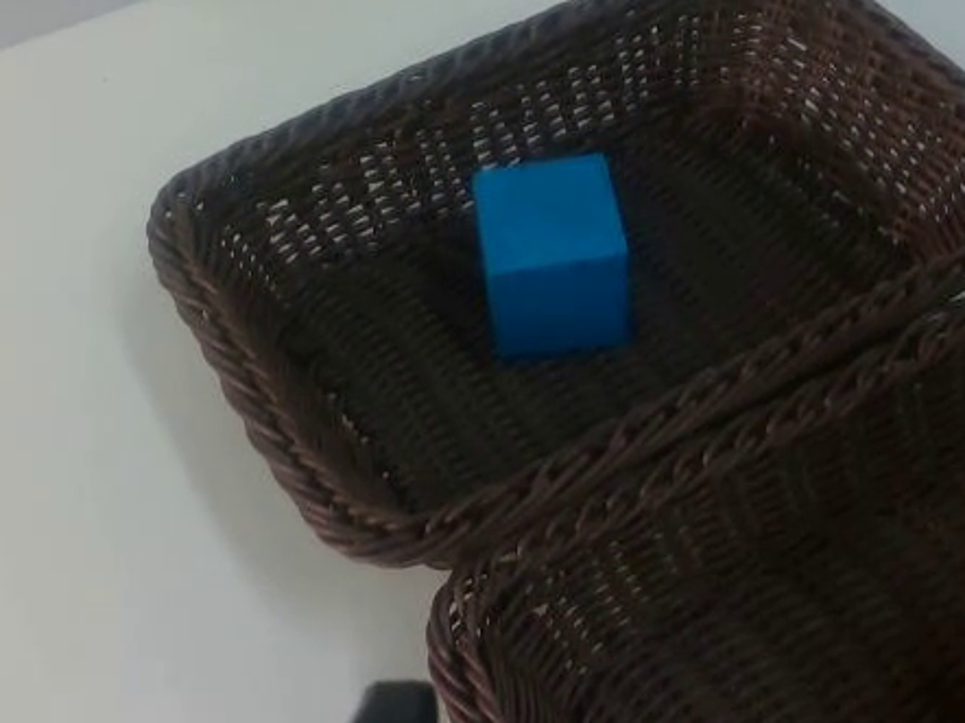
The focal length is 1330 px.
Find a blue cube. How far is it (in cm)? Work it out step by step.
Pixel: (553, 250)
Endpoints: (541, 161), (567, 350)
Apparent size = sqrt((567 - 541)^2 + (350 - 161)^2) = 191 px
True size ≈ 6.9 cm
Depth = focal length * true size / apparent size = 1330 * 6.9 / 191 = 48.0 cm
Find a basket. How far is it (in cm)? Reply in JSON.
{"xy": [821, 182], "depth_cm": 54.4}
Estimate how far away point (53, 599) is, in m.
0.47
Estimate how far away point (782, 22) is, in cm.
54.8
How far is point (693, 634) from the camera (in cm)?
43.9
